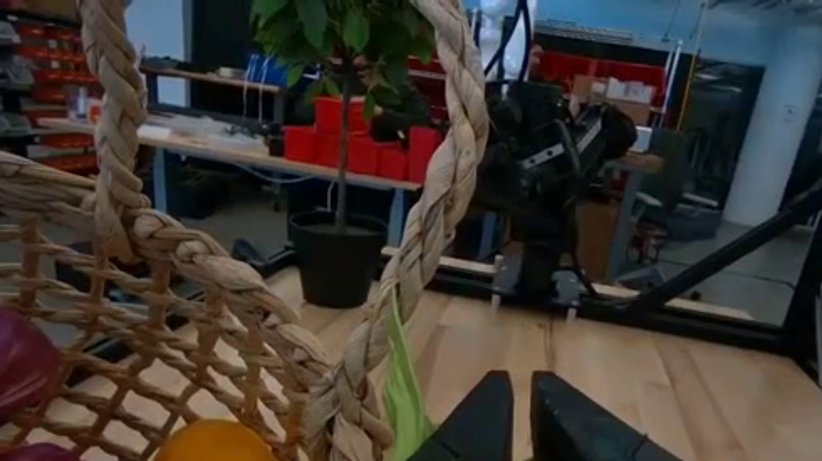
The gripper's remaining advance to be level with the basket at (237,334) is 9.6 cm.
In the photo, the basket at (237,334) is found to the left of the gripper.
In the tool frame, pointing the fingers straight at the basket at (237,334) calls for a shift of 10.3 cm to the left and 2.6 cm down.
